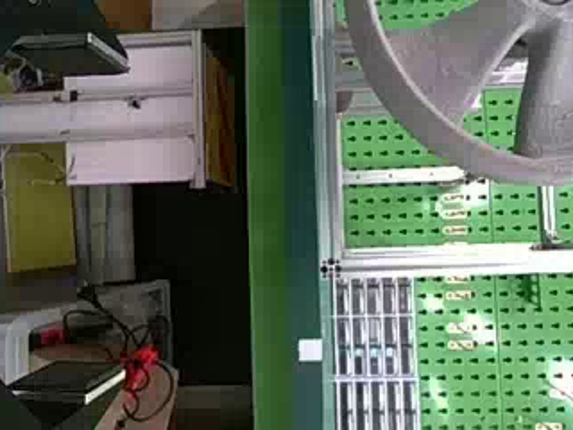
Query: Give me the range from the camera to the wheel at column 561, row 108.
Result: ~27.1cm
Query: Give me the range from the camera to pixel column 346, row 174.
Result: ~119.3cm
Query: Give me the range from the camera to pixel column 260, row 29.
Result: ~50.2cm
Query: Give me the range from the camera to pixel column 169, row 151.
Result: ~92.3cm
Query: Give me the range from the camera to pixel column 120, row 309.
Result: ~93.6cm
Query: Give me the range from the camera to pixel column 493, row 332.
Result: ~113.1cm
